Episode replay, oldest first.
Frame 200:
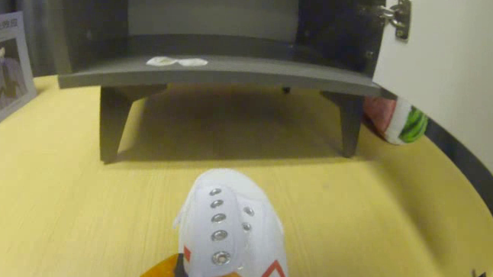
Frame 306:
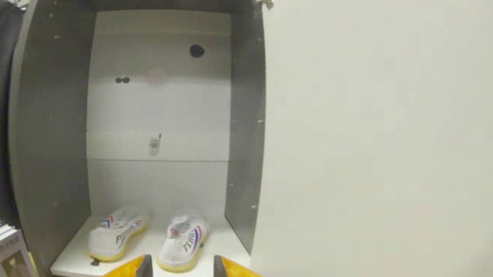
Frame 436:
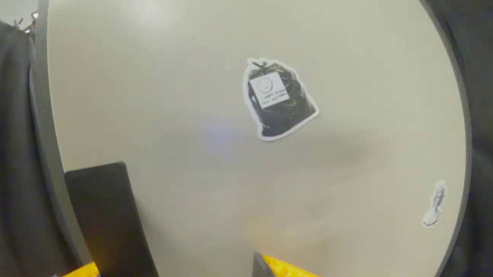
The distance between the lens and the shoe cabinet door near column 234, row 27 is 15 cm.
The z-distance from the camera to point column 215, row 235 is 15 cm.
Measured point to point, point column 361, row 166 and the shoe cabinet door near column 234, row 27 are 14 cm apart.
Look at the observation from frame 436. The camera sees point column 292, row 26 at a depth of 16 cm.
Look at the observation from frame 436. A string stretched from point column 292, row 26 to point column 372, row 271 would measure 23 cm.
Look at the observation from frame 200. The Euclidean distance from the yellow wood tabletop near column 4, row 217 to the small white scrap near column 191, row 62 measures 27 cm.
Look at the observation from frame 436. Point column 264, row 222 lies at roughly 15 cm from the camera.
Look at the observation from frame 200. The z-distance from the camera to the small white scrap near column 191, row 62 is 22 cm.
